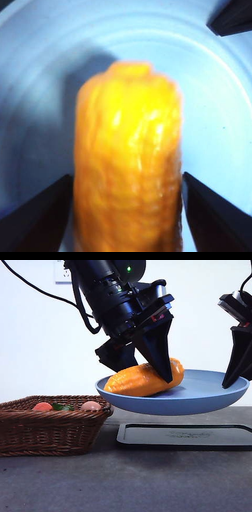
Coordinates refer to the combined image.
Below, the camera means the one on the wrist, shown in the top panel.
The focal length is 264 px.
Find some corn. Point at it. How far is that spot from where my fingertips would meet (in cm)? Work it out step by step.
Where the fingertips would meet: at (130, 181), depth: about 12.3 cm
Corn: at (126, 170), depth: about 10.2 cm
Forward = object depth - fingertip depth = 10.2 - 12.3 = -2.1 cm
Right of the fingertips: about -0.1 cm
Down from the fingertips: about -0.9 cm
Distance = sqrt(forward^2 + right^2 + down^2) = sqrt((-2.1)^2 + (-0.1)^2 + (-0.9)^2) = 2.3 cm
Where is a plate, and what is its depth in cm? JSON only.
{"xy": [240, 123], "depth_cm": 17.5}
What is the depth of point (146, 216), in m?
0.10
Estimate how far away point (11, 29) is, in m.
0.12
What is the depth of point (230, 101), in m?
0.17
